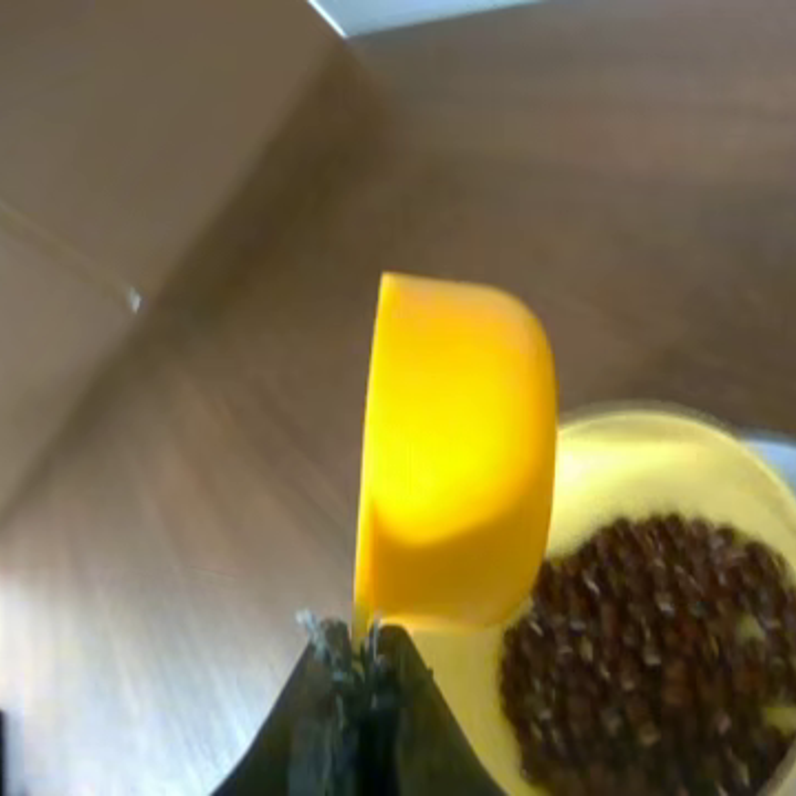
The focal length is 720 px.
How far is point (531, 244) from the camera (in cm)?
41.9
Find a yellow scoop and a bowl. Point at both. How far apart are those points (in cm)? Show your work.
Yellow scoop: pixel (458, 423), depth ≈ 10.8 cm
Bowl: pixel (651, 461), depth ≈ 21.0 cm
Offset across the image ≈ 7.1 cm
Depth offset = 21.0 - 10.8 = 10.2 cm
Total distance = sqrt(offset across the image^2 + depth offset^2) = sqrt(7.1^2 + 10.2^2) = 12.4 cm
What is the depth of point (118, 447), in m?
0.722
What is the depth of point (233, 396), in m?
0.593
